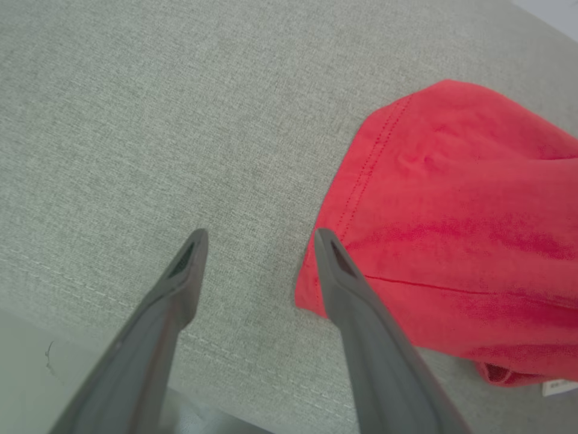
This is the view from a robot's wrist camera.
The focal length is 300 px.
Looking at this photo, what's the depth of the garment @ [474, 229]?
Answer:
about 157 mm
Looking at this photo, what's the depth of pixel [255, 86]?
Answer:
about 179 mm
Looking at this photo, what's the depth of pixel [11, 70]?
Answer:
about 151 mm
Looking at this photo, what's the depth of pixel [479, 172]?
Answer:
about 168 mm
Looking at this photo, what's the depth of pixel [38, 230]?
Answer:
about 133 mm
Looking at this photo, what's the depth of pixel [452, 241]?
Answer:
about 158 mm
